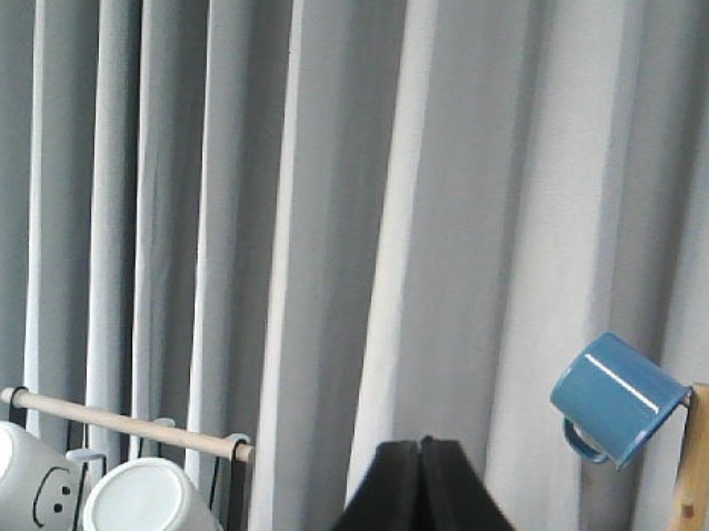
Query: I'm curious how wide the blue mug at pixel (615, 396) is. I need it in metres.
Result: 0.069 metres
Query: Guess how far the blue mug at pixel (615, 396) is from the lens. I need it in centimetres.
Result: 48.9 centimetres
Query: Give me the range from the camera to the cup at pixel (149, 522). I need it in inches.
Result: 20.9 inches
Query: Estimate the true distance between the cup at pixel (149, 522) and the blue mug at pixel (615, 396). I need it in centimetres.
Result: 33.3 centimetres
